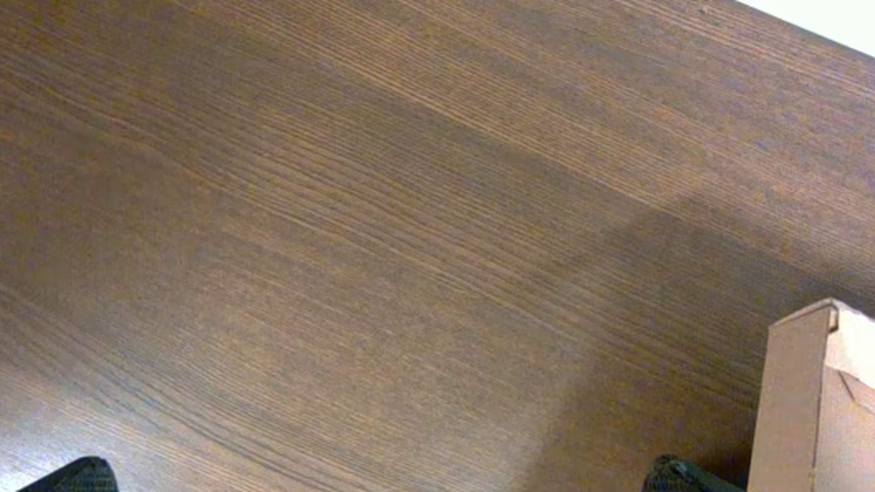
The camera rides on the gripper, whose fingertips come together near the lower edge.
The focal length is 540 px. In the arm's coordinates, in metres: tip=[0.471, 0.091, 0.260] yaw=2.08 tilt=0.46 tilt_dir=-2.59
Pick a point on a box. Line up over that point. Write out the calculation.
Box: at (832, 467)
Where the gripper would land: (391, 345)
Error right in the image ≈ 0.241 m
Error up in the image ≈ -0.057 m
Image right, in the arm's axes = (cos(yaw), sin(yaw)) = (cos(2.08), sin(2.08)) = (-0.487, 0.873)
Image up, in the arm's axes = (-sin(yaw), cos(yaw)) = (-0.873, -0.487)
Move = error right × image right + error up × image up = 0.241 × (-0.487, 0.873) + (-0.057) × (-0.873, -0.487) = (-0.068, 0.238) m
New position = tip + move = (0.471, 0.091) + (-0.068, 0.238) = (0.403, 0.329) m
Distance to move = √((-0.068)² + 0.238²) = 0.248 m
Already lined up (within 0.02 m)? 0.248 ≥ 0.02, so no
